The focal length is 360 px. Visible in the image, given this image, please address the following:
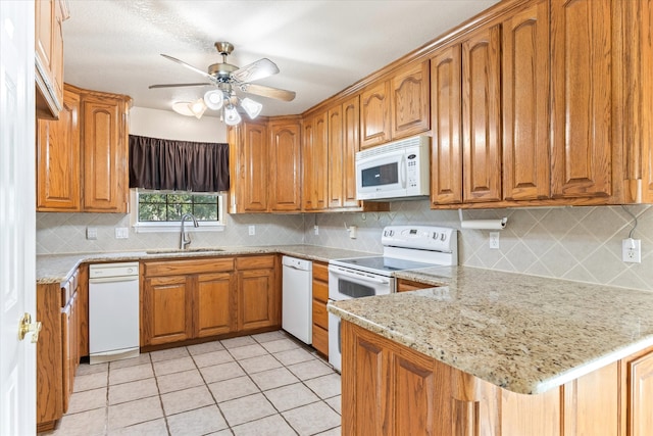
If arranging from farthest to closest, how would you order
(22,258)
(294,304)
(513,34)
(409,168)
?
(294,304) → (409,168) → (513,34) → (22,258)

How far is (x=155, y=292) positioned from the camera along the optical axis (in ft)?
11.0

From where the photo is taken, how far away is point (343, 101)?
337 centimetres

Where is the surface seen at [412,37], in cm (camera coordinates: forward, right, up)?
(234, 56, 118)

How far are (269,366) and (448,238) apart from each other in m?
1.82

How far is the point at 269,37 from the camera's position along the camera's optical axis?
2318 millimetres

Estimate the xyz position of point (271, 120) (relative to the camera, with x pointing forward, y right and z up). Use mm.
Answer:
(4121, -629, 1116)

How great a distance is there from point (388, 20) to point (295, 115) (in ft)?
6.72

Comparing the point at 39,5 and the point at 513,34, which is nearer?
the point at 39,5

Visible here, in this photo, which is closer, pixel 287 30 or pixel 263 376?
pixel 287 30

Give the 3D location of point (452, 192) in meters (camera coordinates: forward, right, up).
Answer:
(2.29, 0.80, 0.16)

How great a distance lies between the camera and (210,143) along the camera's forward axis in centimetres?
413

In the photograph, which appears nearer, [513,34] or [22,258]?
[22,258]

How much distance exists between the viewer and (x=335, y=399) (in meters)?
2.49

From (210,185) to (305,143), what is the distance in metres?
1.19

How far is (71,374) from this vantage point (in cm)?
250

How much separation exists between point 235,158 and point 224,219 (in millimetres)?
728

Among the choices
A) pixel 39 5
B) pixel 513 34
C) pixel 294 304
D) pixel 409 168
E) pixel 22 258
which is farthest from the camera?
pixel 294 304

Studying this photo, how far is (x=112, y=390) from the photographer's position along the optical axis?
262 cm

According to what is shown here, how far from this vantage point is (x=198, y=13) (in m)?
2.04

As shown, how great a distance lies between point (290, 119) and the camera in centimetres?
410

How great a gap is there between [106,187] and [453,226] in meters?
3.12

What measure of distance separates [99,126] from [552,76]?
11.8 feet
